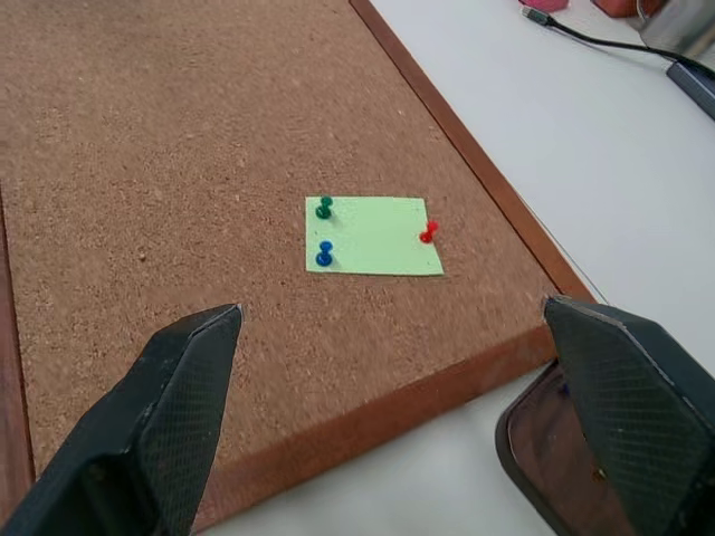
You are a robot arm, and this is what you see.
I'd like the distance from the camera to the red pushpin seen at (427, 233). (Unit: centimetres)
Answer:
About 24.5 cm
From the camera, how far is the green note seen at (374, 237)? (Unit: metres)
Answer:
About 0.242 m
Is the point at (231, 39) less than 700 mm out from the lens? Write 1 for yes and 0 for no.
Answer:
1
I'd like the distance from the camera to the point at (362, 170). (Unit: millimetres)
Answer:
About 266 mm
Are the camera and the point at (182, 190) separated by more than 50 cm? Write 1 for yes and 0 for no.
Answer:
0
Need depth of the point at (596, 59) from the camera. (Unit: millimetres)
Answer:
About 405 mm
